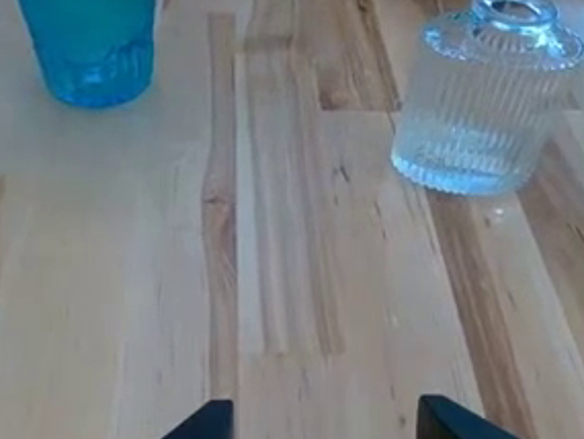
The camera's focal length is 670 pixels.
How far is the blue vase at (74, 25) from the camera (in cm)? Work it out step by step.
Real span ≈ 5.7 cm
Endpoints: (27, 25), (152, 25)
Apparent span = 152 - 27 = 125 px
Distance from the camera = focal length * real span / apparent span = 670 * 5.7 / 125 = 30.6 cm
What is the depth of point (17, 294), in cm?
25.8
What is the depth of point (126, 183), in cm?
30.2
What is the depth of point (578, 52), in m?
0.271
